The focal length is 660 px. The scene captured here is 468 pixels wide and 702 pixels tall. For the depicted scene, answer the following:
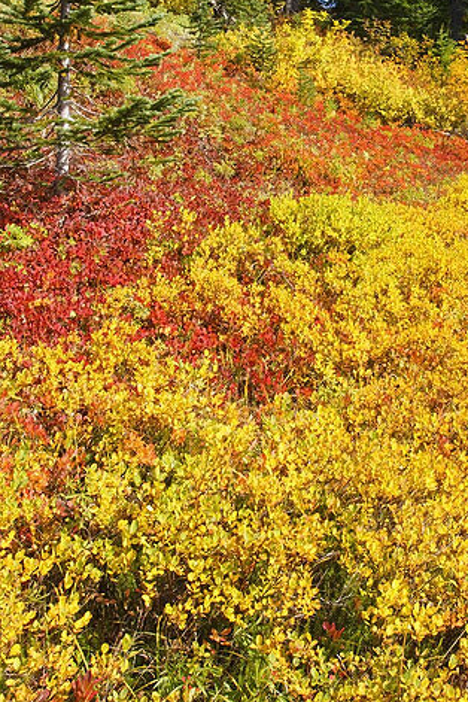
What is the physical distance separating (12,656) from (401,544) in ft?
6.33

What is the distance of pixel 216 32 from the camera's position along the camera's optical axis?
45.2ft

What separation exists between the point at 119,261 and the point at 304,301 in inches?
75.9

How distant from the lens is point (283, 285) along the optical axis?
697cm

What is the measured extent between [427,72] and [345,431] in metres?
12.9

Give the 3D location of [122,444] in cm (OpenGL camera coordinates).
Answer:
(-69, -55, -478)

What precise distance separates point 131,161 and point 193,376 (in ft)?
14.3

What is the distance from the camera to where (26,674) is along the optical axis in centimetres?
336

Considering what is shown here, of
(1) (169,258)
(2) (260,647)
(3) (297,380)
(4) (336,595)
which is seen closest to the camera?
(2) (260,647)

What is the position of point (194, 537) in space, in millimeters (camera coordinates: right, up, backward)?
(-167, -911, -3801)

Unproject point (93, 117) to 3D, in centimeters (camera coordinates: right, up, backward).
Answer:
(-177, 298, -825)

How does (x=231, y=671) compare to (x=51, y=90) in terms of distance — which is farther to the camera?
(x=51, y=90)

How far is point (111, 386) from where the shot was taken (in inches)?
207

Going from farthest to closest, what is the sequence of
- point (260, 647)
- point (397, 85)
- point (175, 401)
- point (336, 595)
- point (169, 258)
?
point (397, 85)
point (169, 258)
point (175, 401)
point (336, 595)
point (260, 647)

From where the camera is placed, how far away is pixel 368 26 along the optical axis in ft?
58.9

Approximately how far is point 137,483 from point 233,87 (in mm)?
9054

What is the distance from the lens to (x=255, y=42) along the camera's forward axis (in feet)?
42.6

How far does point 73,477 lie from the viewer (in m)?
4.60

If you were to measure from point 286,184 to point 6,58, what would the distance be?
4031mm

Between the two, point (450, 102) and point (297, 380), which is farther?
point (450, 102)

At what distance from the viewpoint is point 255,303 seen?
654cm

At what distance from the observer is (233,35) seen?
13327 millimetres
